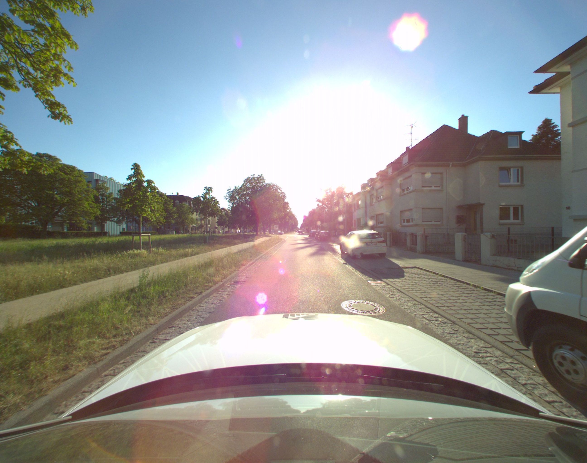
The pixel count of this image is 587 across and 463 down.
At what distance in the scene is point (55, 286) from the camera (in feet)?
17.5

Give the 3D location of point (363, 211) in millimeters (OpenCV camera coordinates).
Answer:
(9936, -2717, 33014)

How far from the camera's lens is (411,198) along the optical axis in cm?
1971

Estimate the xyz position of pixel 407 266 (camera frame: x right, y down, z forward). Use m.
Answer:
(4.31, 1.40, 8.65)

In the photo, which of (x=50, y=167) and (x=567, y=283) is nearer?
(x=567, y=283)

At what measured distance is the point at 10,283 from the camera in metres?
4.91

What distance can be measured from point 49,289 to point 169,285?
8.52 ft

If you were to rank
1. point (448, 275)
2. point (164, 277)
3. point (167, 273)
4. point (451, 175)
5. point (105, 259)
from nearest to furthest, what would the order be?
point (164, 277)
point (167, 273)
point (448, 275)
point (105, 259)
point (451, 175)

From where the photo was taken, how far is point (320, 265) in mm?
9271

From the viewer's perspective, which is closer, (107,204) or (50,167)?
(50,167)

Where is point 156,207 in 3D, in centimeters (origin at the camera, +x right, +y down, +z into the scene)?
(-752, -119, 1168)

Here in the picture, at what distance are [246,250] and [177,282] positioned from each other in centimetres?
852

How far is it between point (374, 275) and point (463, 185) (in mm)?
17207

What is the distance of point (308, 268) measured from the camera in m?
8.55

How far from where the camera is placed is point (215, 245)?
17093 mm

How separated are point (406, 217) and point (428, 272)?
49.1 ft

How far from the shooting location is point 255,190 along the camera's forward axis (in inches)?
1492

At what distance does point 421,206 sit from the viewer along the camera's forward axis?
746 inches

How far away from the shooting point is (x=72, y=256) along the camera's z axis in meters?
8.50

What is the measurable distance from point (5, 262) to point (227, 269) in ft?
22.8

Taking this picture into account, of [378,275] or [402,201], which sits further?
[402,201]

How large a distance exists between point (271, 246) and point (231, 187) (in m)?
24.7

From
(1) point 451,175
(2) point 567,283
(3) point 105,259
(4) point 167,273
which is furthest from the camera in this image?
(1) point 451,175
